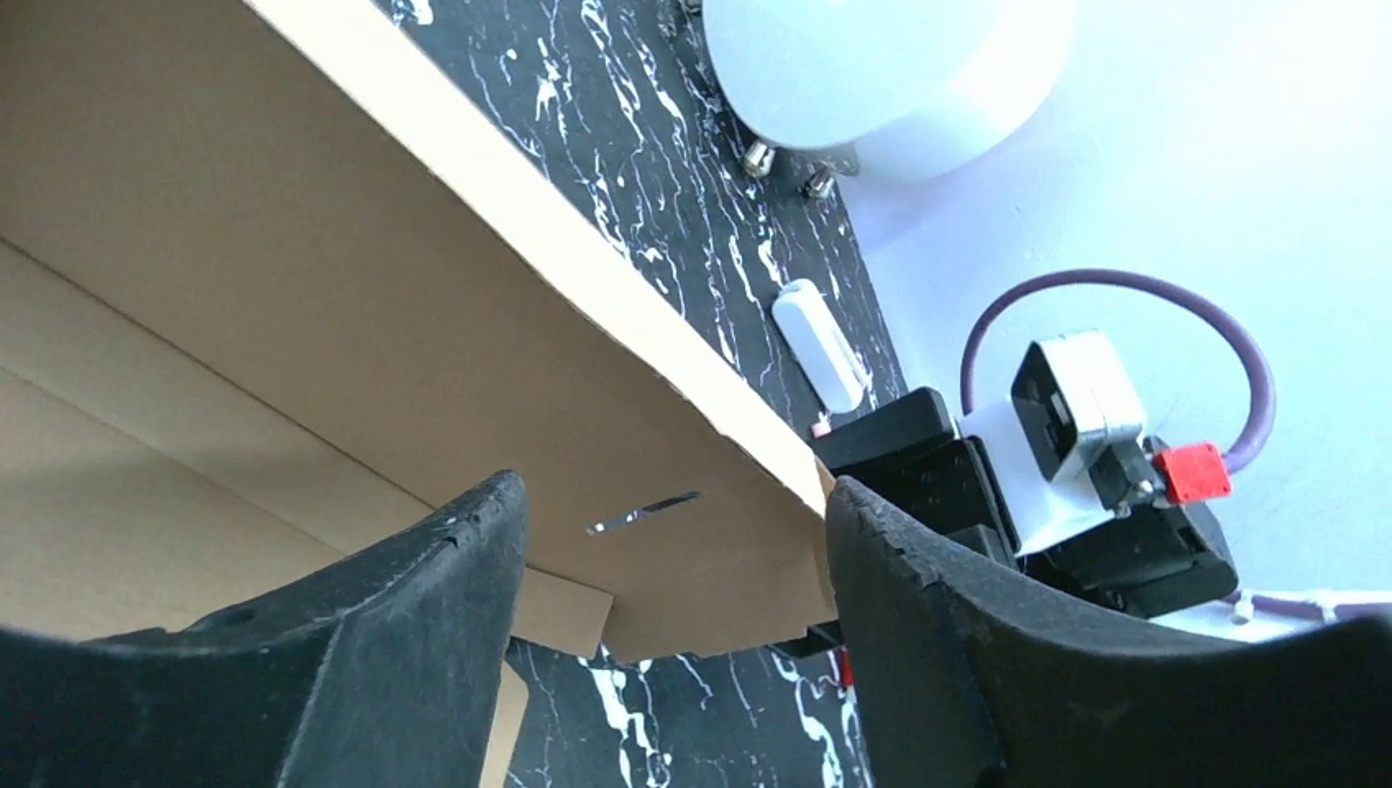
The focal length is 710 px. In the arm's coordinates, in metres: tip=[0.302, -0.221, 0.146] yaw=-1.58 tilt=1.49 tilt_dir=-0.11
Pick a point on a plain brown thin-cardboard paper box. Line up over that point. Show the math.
Plain brown thin-cardboard paper box: pixel (263, 181)
Spot straight below the gripper: (342, 601)
Gap right in the picture ~ -0.083 m
Gap up in the picture ~ 0.042 m
Picture right, in the arm's axes = (cos(yaw), sin(yaw)) = (cos(-1.58), sin(-1.58)) = (-0.009, -1.000)
Picture up, in the arm's axes = (-sin(yaw), cos(yaw)) = (1.000, -0.009)
Move = gap right * picture right + gap up * picture up = -0.083 * (-0.009, -1.000) + 0.042 * (1.000, -0.009) = (0.043, 0.083) m
Goal = tip + move = (0.302, -0.221) + (0.043, 0.083) = (0.345, -0.138) m
Length of the move = sqrt(0.043**2 + 0.083**2) = 0.093 m
Lined up before the move (within 0.02 m)? 0.093 >= 0.02, so no
